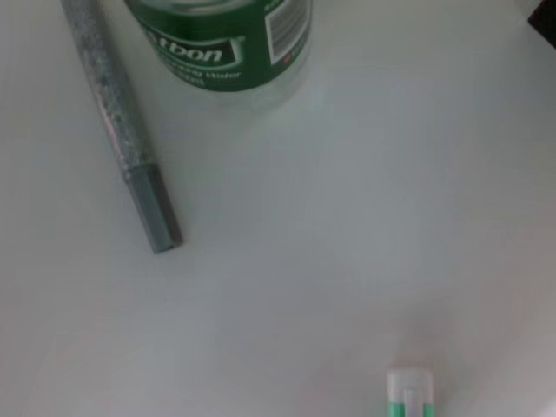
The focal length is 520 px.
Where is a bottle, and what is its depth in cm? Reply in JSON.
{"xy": [238, 48], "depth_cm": 14.9}
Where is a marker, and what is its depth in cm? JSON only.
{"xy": [109, 82], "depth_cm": 20.0}
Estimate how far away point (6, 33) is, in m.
0.213
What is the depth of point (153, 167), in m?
0.197
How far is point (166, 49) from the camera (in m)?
0.158
